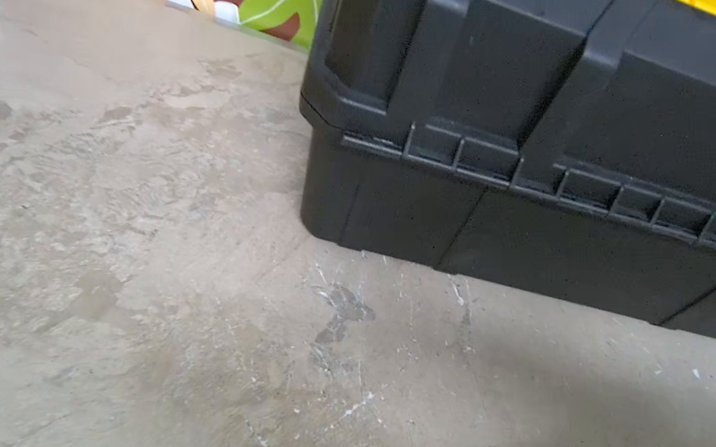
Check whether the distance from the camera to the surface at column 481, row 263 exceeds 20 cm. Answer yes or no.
Yes.
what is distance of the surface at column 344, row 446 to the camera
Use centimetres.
Approximately 22.8 cm.
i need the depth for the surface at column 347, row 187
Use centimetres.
Approximately 26.2 cm.
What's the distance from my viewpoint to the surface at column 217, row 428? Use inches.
Approximately 8.6 in.
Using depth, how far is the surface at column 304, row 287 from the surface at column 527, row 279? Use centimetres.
Approximately 15.7 cm.
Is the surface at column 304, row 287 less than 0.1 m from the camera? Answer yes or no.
No.
